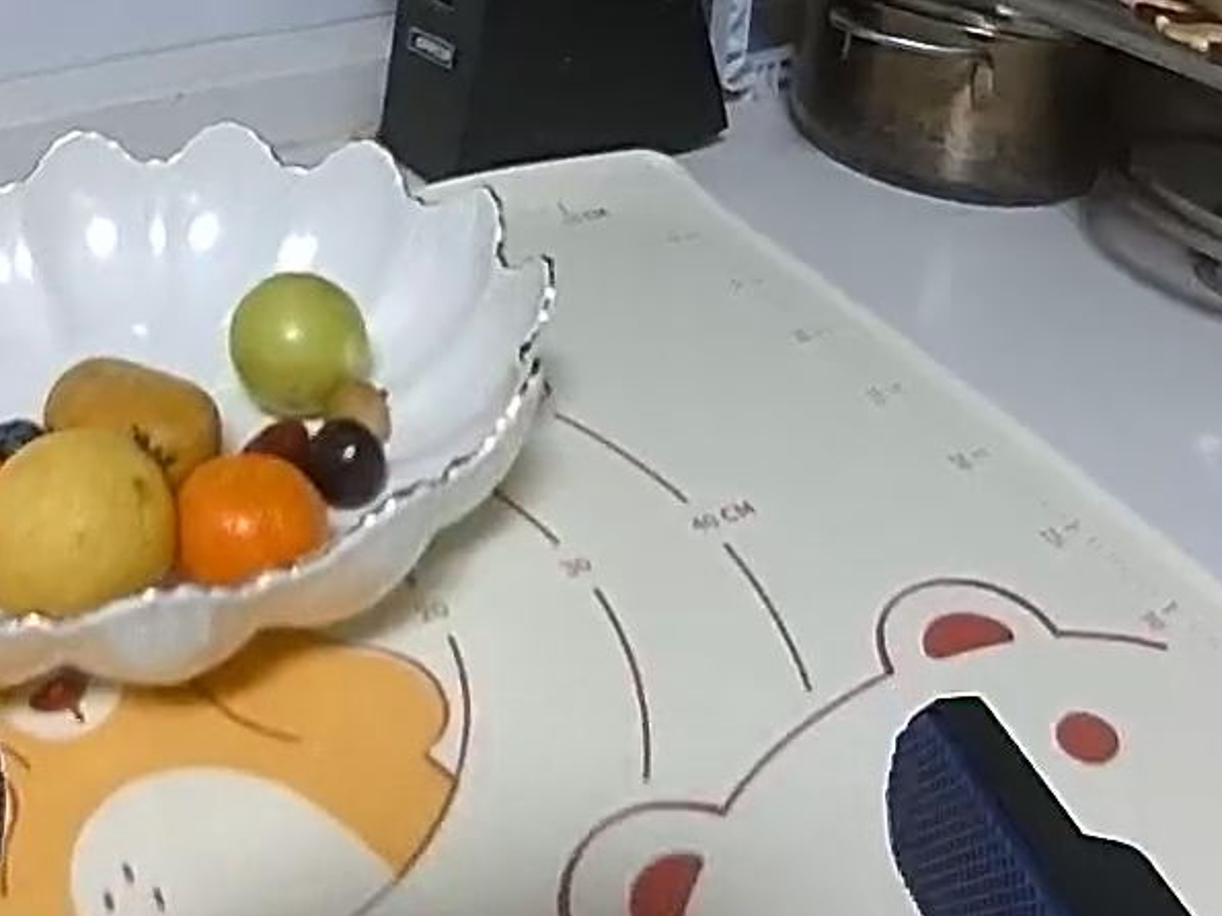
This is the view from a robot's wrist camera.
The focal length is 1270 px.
Q1. With the green round fruit @ (x=294, y=333) as reference, answer right or left: where is the black knife block @ (x=567, y=27) in the image?
A1. Right

Q2. In this photo, which way must the green round fruit @ (x=294, y=333) travel vertically to reach the black knife block @ (x=567, y=27): up or down?
A2. Up

